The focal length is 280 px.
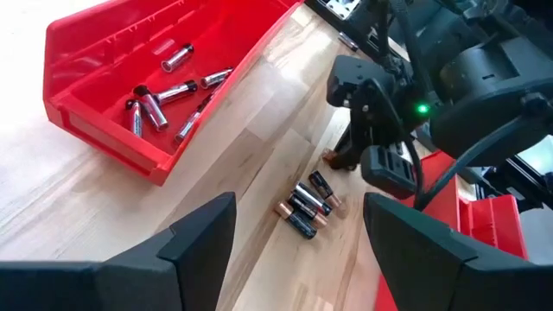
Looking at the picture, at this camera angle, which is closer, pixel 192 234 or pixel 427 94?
pixel 192 234

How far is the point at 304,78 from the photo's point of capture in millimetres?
446

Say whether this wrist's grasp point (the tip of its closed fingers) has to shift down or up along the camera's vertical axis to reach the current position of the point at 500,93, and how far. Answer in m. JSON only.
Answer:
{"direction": "up", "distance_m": 0.059}

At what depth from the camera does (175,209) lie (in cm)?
24.4

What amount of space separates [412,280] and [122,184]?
0.755 ft

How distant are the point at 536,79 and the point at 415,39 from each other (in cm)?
11.0

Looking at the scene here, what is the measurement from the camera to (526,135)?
0.601 feet

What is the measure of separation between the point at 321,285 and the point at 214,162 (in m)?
0.162

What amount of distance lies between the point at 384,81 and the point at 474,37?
0.263ft

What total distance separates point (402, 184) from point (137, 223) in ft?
0.766

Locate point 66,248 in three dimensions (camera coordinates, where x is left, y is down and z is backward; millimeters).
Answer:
(149, 63, -194)

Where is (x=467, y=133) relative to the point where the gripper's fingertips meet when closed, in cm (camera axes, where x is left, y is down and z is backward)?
(-12.1, -3.6, -8.3)

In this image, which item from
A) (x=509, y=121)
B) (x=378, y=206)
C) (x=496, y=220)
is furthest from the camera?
(x=496, y=220)

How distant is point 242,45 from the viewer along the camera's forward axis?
40.5cm

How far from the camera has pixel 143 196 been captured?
0.237 metres

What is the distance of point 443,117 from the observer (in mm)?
193

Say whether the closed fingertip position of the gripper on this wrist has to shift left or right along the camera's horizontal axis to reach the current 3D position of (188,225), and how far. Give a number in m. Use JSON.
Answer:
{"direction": "left", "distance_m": 0.034}

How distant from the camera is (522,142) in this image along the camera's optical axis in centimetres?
18.8

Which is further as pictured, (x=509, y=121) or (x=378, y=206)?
(x=509, y=121)

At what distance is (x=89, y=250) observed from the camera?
0.654 feet

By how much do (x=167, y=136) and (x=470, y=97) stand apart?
0.250 metres

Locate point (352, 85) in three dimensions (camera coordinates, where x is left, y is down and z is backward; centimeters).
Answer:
(-6.9, -6.8, -26.2)

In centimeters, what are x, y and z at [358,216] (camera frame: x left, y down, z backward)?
(-9.9, 7.2, -34.5)

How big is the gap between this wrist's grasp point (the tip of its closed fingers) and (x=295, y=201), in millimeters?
193

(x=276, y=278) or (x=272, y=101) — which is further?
(x=272, y=101)

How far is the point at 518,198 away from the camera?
65.1 cm

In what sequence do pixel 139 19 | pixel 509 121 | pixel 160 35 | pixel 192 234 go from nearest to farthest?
pixel 192 234, pixel 509 121, pixel 139 19, pixel 160 35
